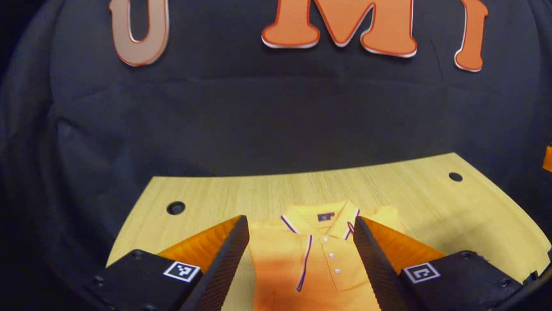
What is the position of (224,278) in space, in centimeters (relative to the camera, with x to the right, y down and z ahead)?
(-3.1, 7.7, 9.1)

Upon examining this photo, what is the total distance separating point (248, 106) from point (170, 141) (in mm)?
248

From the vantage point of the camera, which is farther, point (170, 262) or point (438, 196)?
point (438, 196)

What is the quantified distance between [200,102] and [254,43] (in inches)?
7.97

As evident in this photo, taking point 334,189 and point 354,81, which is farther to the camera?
point 334,189

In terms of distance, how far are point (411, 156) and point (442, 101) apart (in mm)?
239

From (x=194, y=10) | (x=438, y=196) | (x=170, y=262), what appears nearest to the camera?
(x=170, y=262)

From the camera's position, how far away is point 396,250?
0.302 feet

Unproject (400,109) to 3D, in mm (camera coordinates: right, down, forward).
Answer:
(333, -135, 463)

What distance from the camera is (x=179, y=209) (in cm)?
48.8

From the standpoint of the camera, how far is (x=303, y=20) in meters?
0.334

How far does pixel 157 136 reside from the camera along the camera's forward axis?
1.642ft

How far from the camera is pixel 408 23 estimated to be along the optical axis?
29.3cm

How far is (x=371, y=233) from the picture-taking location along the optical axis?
0.385 ft

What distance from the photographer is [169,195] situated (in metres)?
0.538

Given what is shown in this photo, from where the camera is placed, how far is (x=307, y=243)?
374mm

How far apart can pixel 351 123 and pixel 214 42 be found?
402 mm
